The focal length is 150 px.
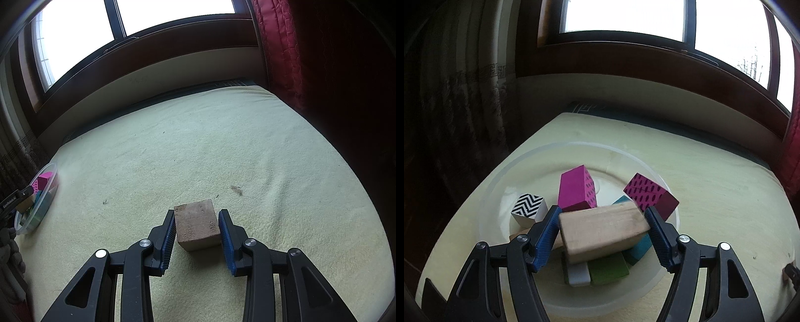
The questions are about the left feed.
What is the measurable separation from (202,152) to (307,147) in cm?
17.6

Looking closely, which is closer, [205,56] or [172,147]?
[172,147]

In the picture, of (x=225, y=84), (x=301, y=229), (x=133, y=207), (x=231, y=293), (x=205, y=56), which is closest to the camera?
(x=231, y=293)

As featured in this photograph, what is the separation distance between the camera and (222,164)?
0.212 meters

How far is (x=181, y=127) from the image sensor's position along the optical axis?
11.72 inches

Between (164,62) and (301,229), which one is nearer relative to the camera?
(301,229)

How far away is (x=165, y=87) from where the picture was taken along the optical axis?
0.436 metres

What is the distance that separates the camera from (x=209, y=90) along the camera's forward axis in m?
0.410

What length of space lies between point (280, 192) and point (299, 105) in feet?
0.988

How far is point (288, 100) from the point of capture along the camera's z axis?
350mm

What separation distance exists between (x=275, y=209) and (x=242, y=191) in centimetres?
4.5

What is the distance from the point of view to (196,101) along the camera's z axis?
0.371 meters

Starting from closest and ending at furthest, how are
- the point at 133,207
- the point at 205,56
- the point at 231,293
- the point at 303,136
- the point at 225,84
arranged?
the point at 231,293, the point at 133,207, the point at 303,136, the point at 205,56, the point at 225,84

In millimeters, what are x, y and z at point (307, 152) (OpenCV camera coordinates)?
(166, -37, 199)

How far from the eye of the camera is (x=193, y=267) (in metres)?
0.124

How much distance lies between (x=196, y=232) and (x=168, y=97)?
0.447 meters

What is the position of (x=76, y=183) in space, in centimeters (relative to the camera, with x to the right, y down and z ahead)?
(-26.8, 1.4, 24.9)

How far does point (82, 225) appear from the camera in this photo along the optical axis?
6.88 inches

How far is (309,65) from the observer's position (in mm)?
204

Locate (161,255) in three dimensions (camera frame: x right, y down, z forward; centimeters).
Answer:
(-2.2, 4.2, 7.3)

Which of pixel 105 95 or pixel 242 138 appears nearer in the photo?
pixel 242 138

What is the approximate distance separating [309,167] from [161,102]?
419 mm

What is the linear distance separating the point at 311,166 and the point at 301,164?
0.018 m
